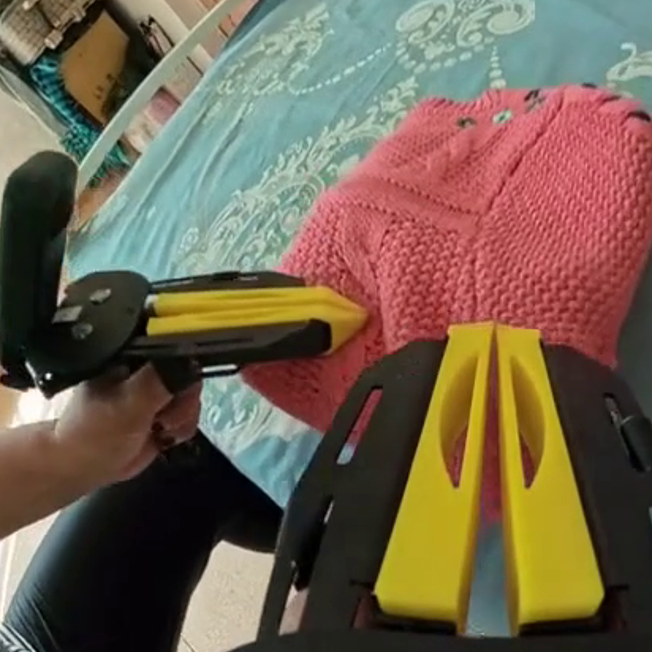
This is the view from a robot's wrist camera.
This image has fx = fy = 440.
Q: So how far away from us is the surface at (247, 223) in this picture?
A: approx. 520 mm
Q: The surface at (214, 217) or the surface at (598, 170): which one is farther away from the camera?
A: the surface at (214, 217)
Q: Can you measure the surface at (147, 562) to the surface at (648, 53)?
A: approx. 696 mm
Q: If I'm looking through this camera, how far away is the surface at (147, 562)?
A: approx. 388 mm
